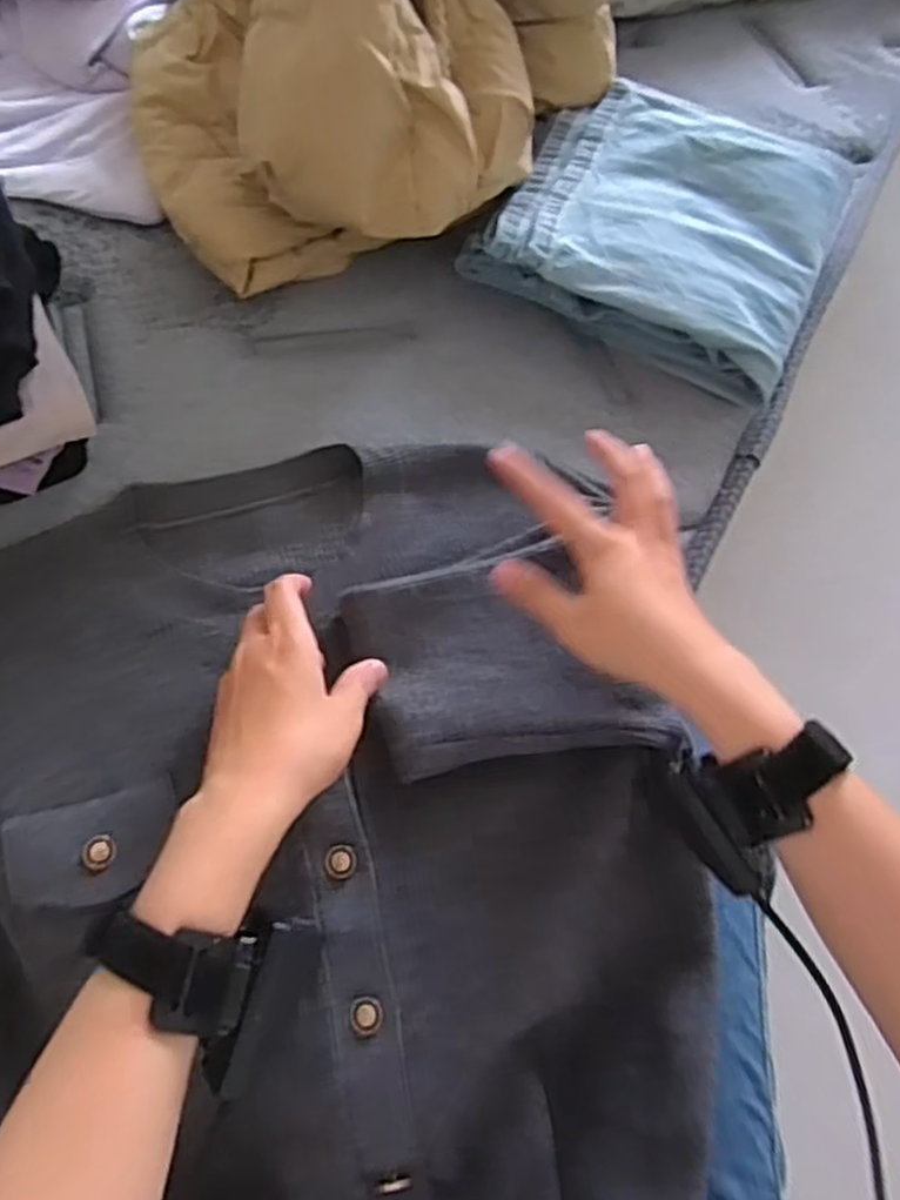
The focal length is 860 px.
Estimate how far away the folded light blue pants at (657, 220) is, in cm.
66.7
